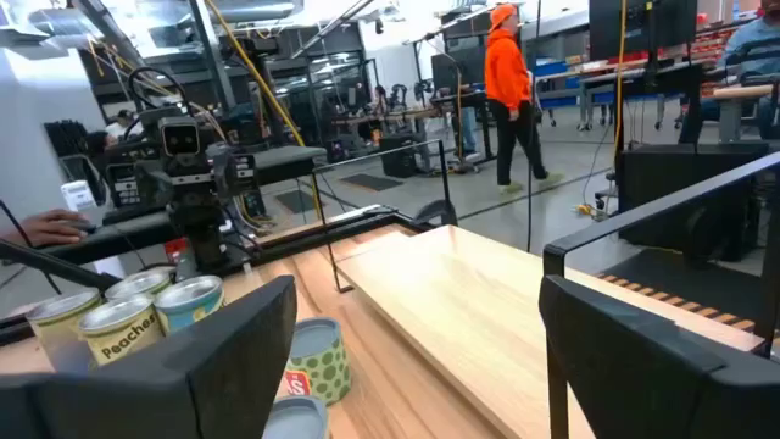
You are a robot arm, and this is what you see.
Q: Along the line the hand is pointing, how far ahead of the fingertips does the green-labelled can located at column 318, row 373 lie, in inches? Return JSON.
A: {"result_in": 7.0}
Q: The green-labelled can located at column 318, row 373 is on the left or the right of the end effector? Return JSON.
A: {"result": "left"}
